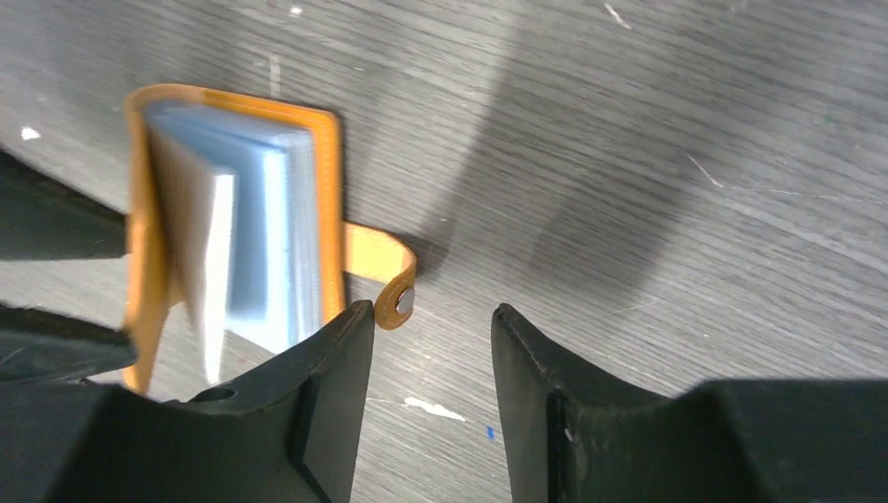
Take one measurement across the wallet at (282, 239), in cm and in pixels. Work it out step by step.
Actual size ≈ 9.5 cm
Opposite edges: (128, 238), (398, 240)
Size in the image = sqrt((398 - 128)^2 + (240 - 238)^2) = 270 px
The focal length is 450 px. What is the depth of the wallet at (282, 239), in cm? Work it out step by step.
Distance from the camera = focal length * actual size / size in the image = 450 * 9.5 / 270 = 15.8 cm
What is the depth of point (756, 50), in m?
0.105
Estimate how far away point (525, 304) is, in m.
0.162
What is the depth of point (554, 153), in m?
0.133
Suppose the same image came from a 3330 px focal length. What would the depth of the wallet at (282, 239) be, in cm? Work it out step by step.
Distance from the camera = focal length * actual size / size in the image = 3330 * 9.5 / 270 = 117.2 cm
